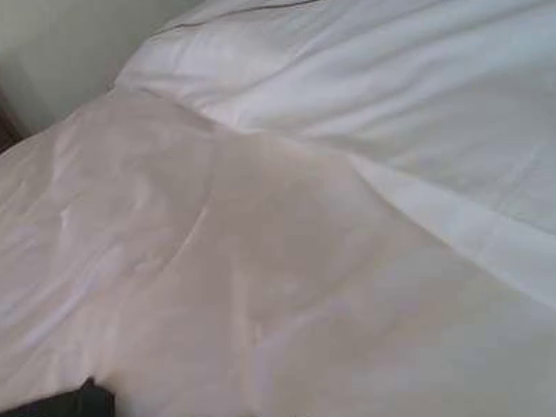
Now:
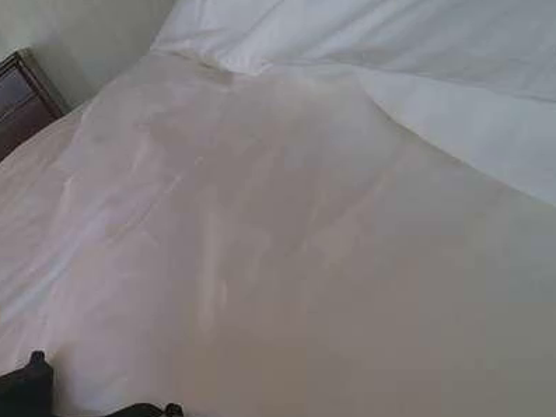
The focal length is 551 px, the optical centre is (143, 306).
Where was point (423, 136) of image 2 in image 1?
[411, 216]
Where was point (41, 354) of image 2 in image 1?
[93, 379]
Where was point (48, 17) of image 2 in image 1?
[3, 33]
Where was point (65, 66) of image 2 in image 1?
[18, 82]
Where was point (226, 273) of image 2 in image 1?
[260, 318]
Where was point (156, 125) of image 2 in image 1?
[149, 167]
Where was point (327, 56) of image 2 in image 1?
[325, 137]
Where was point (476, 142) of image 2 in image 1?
[459, 231]
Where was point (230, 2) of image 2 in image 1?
[212, 57]
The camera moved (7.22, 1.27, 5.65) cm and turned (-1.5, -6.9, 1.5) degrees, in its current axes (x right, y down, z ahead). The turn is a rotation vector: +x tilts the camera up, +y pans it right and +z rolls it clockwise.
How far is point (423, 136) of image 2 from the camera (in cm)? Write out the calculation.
Match in image 1: (411, 216)
Lens distortion: small
With the camera's turn undone = (411, 216) rotated by (1.5, 6.9, -1.5) degrees = (497, 186)
Disparity in x = 497 − 423 = 74 px
Pixels from centre = 497 − 143 = 354 px
Depth = (focal length × move right − pixels from centre × move ahead) ÷ disparity = (551 × 7.22 − 354 × 5.65) ÷ 74 = (3978.22 − 2000.1) ÷ 74 = 1978.12 ÷ 74 = 26.7 cm
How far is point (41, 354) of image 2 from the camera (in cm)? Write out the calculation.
Match in image 1: (93, 379)
Lens distortion: small
With the camera's turn undone = (93, 379) rotated by (1.5, 6.9, -1.5) degrees = (161, 365)
Disparity in x = 161 − 41 = 120 px
Pixels from centre = 161 − 143 = 18 px
Depth = (focal length × move right − pixels from centre × move ahead) ÷ disparity = (551 × 7.22 − 18 × 5.65) ÷ 120 = (3978.22 − 101.7) ÷ 120 = 3876.52 ÷ 120 = 32.3 cm
